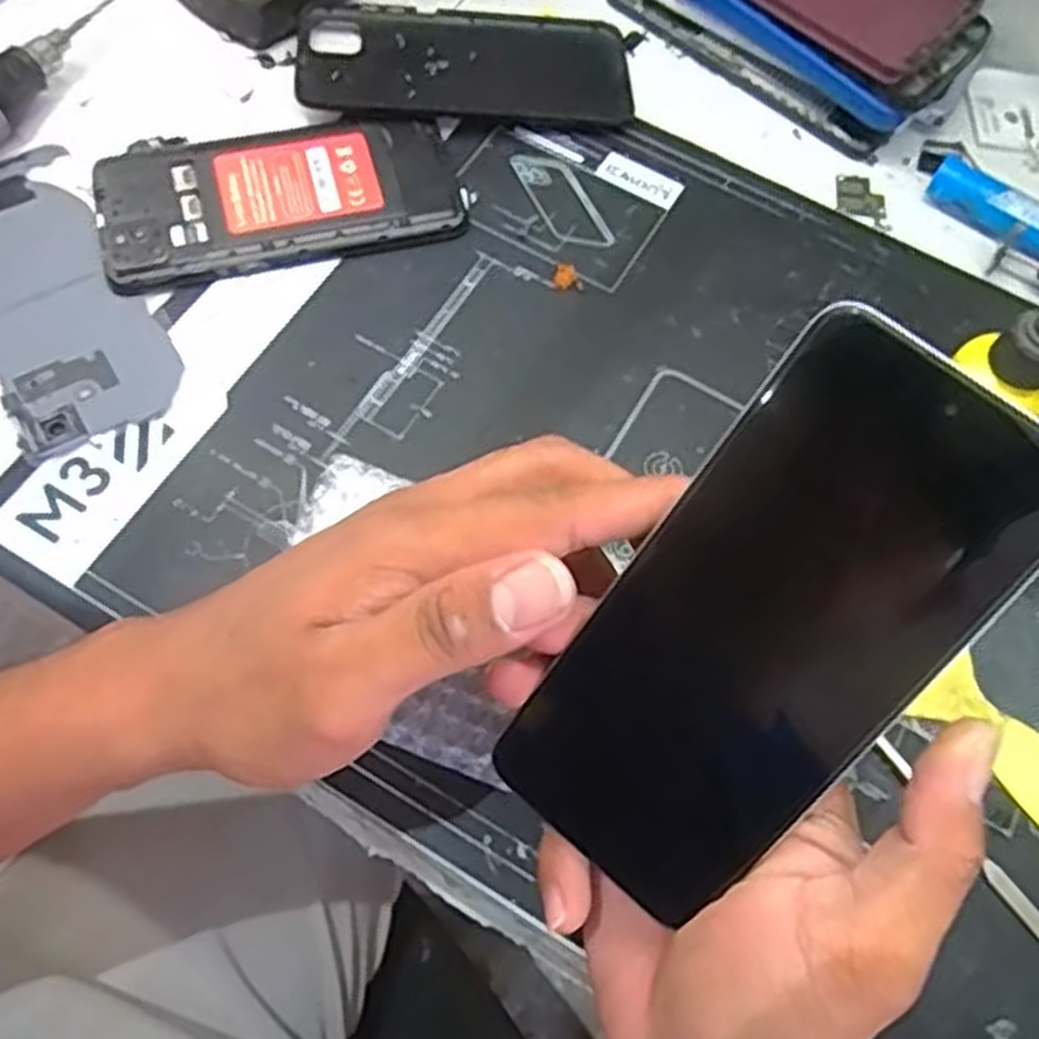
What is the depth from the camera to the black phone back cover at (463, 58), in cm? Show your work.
Edges: (296, 54), (629, 76)
Actual size across the line of sight ≈ 16.2 cm
Size in pixels = sqrt((629 - 296)^2 + (76 - 54)^2) = 334 px
Focal length ≈ 940 px
Distance from the camera = focal length * actual size / size in pixels = 940 * 16.2 / 334 = 45.6 cm
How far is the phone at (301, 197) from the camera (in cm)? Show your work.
Edges: (98, 231), (453, 165)
Actual size across the line of sight ≈ 16.1 cm
Size in pixels = sqrt((453 - 98)^2 + (231 - 165)^2) = 361 px
Distance from the camera = focal length * actual size / size in pixels = 940 * 16.1 / 361 = 41.9 cm
